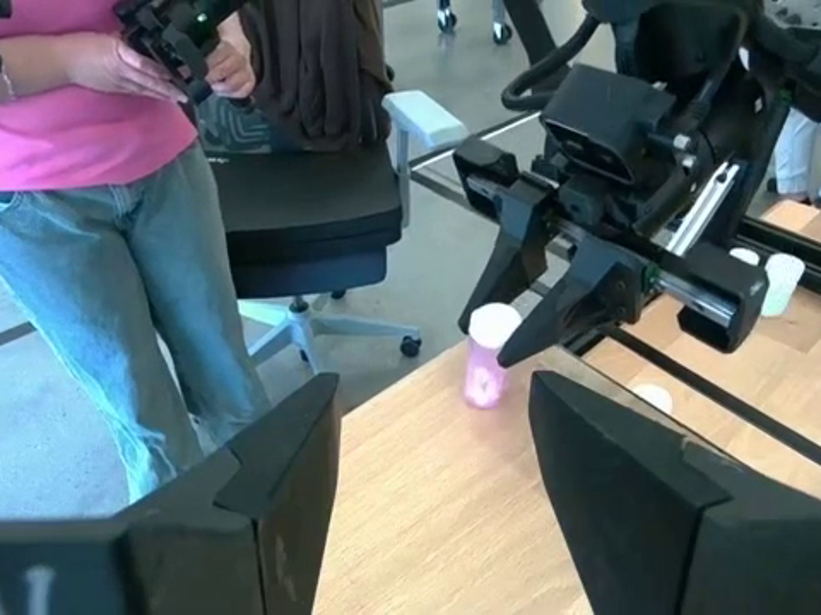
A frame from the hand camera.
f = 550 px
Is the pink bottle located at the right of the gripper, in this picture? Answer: Yes.
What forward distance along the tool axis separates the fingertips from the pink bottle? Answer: 17.2 centimeters.
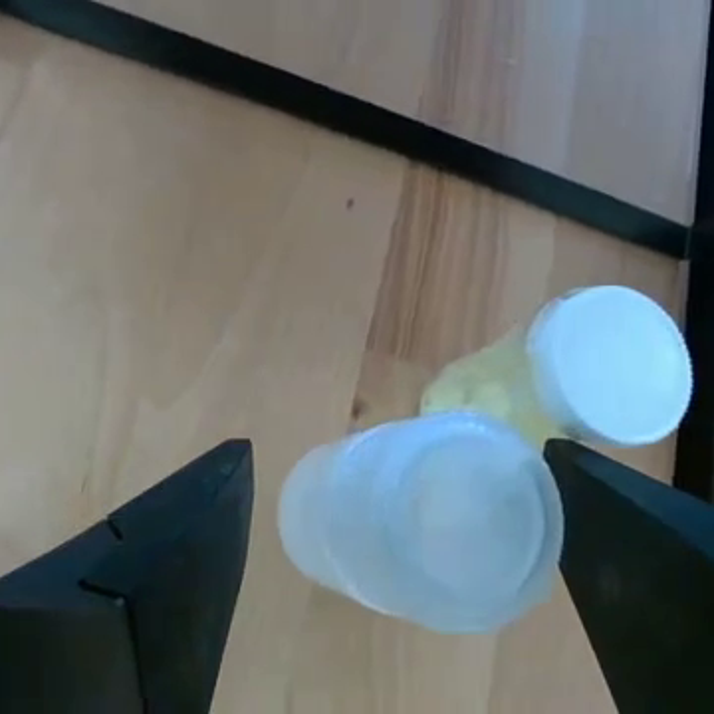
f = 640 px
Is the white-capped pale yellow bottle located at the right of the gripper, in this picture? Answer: Yes.
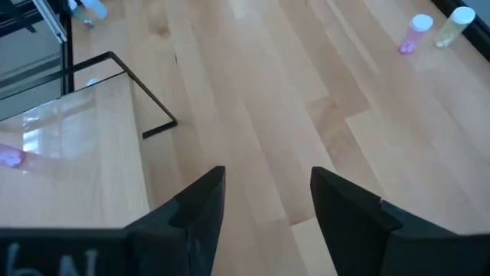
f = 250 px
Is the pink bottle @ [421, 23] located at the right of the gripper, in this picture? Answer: Yes.
